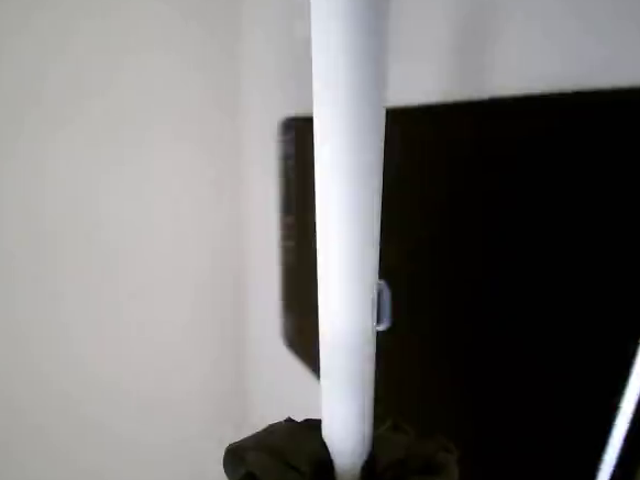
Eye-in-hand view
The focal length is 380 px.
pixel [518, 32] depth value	16.8 centimeters
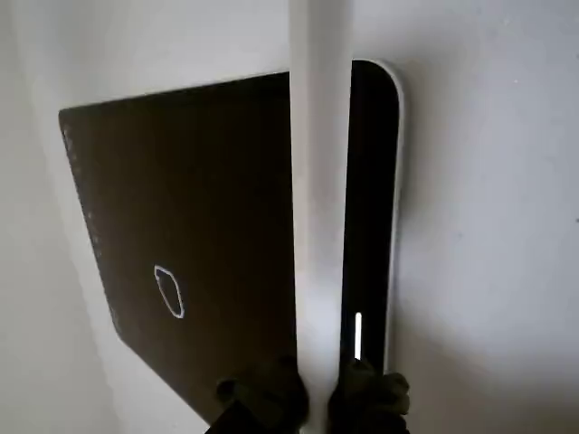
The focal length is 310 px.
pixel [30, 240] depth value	34.7 centimeters
